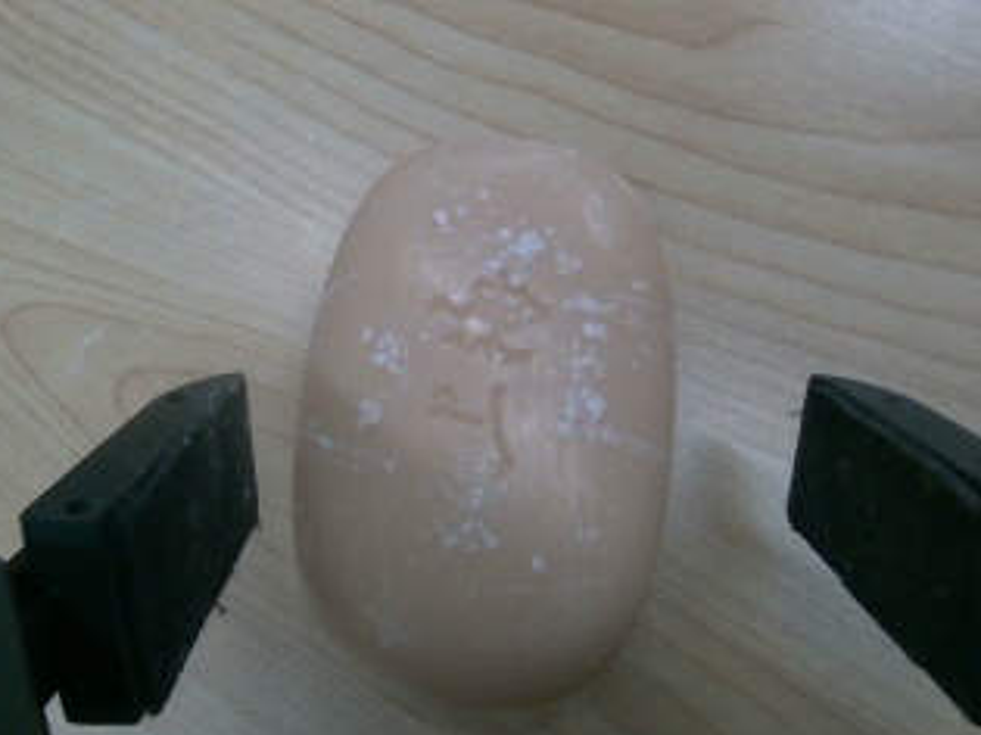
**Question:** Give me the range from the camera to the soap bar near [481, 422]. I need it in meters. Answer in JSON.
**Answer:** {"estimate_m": 0.09}

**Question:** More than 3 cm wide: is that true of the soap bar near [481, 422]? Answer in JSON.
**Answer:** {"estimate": true}

